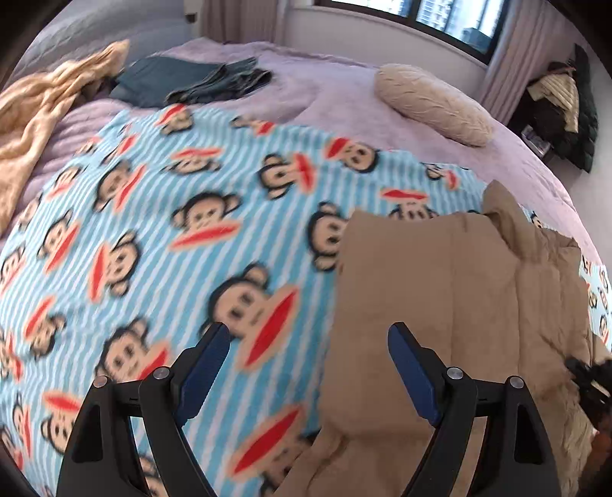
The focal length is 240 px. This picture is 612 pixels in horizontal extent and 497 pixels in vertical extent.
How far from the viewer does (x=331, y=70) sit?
65.5 centimetres

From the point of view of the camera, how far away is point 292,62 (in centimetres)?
70.7

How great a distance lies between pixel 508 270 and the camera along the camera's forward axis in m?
0.180

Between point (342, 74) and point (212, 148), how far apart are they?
667 mm

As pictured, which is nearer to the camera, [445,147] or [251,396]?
[251,396]

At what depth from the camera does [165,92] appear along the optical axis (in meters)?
0.391

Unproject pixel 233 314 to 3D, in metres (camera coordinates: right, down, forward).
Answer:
(-0.058, 0.042, 0.176)

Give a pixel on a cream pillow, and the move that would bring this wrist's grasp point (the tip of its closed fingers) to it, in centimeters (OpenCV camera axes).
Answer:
(432, 103), offset (27.4, -38.4, 25.1)

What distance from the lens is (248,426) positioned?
13.3cm

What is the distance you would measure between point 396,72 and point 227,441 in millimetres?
710

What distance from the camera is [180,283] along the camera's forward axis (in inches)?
7.17

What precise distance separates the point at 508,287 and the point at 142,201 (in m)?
0.394

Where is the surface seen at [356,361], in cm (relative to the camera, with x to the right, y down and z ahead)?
(3.1, 6.5, 14.1)

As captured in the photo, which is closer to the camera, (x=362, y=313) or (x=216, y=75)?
(x=362, y=313)

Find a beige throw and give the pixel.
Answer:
(42, 99)

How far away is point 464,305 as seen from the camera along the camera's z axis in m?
0.155

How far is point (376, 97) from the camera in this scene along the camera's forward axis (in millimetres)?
505

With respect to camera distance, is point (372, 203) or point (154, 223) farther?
point (372, 203)

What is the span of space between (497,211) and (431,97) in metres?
0.347

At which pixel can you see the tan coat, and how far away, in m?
(451, 306), 0.154 m

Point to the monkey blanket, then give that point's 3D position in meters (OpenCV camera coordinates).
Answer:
[161, 214], at (-0.159, -0.050, 0.217)

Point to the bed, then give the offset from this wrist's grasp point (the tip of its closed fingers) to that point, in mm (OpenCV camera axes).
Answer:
(344, 95), offset (88, -441, 342)
